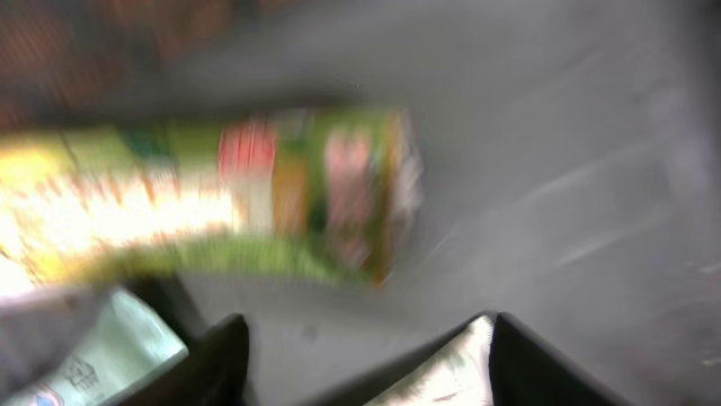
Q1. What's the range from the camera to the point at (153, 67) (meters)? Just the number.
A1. 0.123

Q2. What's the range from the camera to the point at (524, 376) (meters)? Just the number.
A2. 0.064

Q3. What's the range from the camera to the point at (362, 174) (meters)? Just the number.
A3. 0.100

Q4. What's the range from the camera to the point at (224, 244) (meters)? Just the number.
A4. 0.102

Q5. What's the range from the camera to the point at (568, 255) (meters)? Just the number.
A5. 0.150

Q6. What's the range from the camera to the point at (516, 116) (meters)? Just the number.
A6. 0.142

